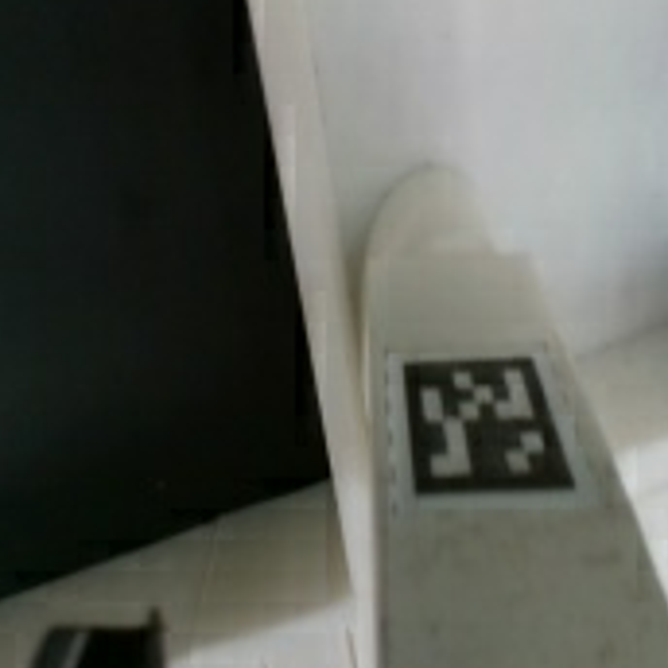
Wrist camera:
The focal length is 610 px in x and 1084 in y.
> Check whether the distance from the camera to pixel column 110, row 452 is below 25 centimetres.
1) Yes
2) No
1
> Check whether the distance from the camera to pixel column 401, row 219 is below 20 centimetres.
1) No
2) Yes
2
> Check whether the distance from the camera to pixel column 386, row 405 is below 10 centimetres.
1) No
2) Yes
2
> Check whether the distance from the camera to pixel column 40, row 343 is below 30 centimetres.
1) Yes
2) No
1
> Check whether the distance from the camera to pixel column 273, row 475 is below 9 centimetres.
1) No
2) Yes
1
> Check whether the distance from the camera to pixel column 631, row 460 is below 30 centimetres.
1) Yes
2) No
1
